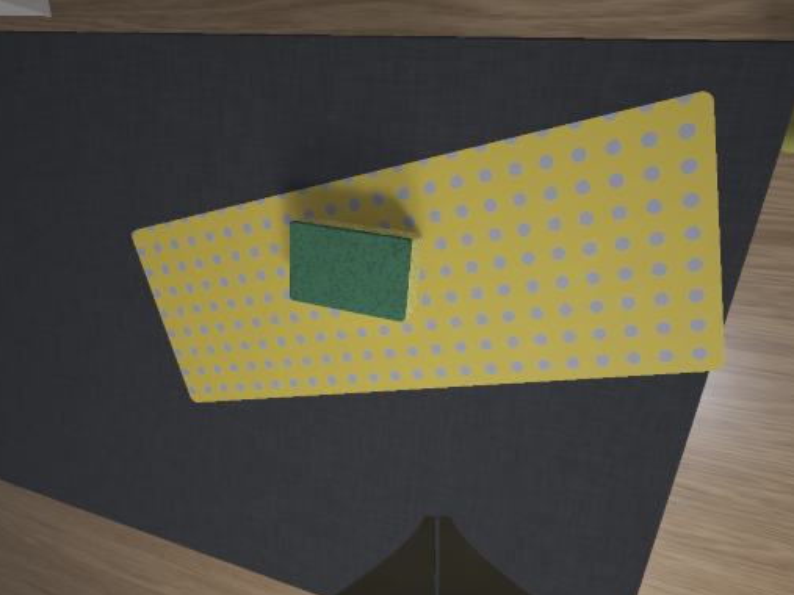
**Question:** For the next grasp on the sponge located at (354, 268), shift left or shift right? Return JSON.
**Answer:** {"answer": "left"}

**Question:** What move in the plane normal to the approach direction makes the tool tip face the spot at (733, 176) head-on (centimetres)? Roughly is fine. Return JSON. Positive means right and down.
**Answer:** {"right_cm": 21, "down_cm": -13}

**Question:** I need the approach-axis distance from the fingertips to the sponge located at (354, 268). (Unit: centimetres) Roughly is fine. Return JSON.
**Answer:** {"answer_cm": 27}

